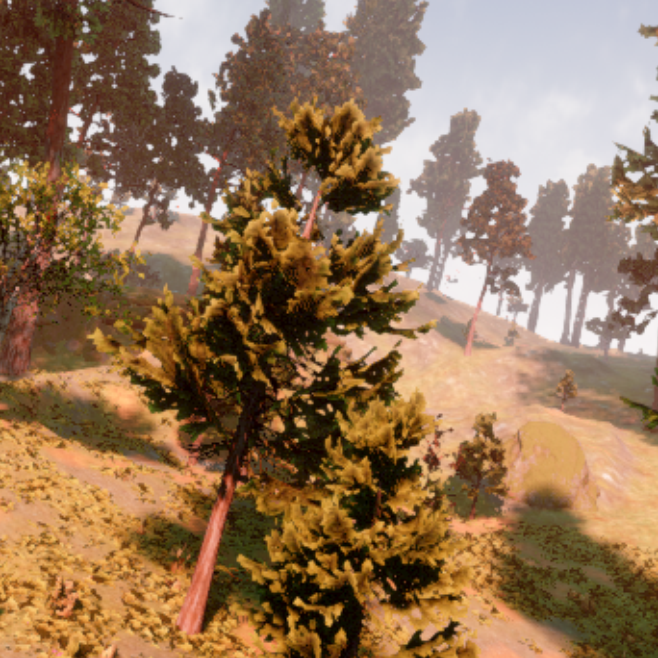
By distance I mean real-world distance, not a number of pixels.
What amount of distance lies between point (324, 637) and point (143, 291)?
48042mm

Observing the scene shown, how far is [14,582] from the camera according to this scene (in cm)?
1427

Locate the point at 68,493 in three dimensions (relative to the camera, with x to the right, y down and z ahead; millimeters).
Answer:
(-8551, 5307, 19356)

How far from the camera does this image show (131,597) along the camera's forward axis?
15437 millimetres

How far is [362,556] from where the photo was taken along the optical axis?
26.6 ft

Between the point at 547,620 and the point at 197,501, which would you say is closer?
the point at 197,501

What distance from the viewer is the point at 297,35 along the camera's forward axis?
73.4 m

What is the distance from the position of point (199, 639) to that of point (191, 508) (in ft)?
28.5

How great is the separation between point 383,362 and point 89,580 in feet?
30.5

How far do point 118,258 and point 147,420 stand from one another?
49.9 ft

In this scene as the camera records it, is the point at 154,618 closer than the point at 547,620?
Yes

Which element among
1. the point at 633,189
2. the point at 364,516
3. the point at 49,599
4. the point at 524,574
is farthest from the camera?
the point at 633,189

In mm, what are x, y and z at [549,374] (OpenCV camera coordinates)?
(24514, 4869, 74899)

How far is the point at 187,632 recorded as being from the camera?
14.7m

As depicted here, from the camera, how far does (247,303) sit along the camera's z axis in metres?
13.5

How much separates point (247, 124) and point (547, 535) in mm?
42363

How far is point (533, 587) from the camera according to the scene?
2746cm

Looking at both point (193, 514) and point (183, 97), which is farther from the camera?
point (183, 97)

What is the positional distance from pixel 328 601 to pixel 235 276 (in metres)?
7.39

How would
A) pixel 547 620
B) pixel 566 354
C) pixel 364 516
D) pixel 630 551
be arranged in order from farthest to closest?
pixel 566 354 → pixel 630 551 → pixel 547 620 → pixel 364 516

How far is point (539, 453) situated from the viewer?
41427 mm

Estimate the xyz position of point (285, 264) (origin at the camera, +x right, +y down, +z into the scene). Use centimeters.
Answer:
(-104, -146, 1352)

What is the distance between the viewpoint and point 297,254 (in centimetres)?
1347
